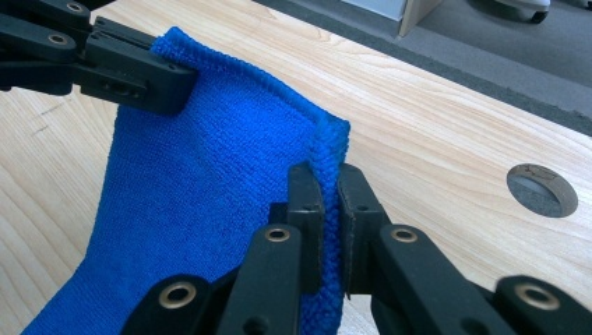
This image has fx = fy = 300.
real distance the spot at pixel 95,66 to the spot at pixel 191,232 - 7.2 centimeters
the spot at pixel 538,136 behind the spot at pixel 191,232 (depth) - 14.6 centimeters
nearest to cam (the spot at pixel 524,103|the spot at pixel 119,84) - the spot at pixel 119,84
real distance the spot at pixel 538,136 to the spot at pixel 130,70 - 32.1 centimeters
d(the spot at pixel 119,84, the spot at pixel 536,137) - 32.3 centimeters
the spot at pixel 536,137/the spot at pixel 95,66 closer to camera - the spot at pixel 95,66
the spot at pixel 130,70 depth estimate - 11.6 centimeters
